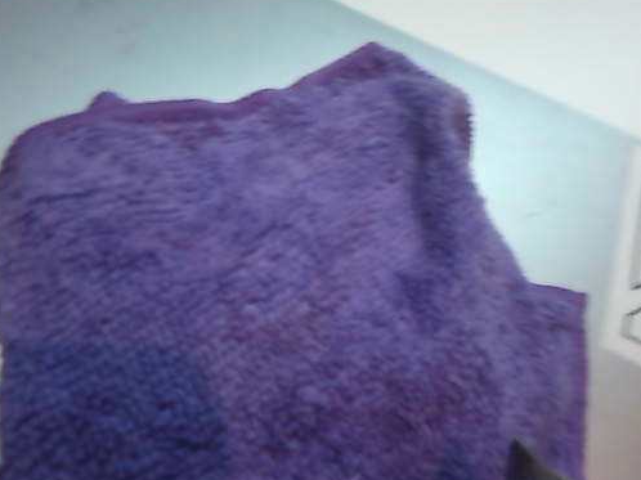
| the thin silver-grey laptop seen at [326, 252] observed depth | not found |
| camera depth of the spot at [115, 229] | 5 inches |
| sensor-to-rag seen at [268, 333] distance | 5 inches |
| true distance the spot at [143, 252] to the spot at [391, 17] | 6 inches |
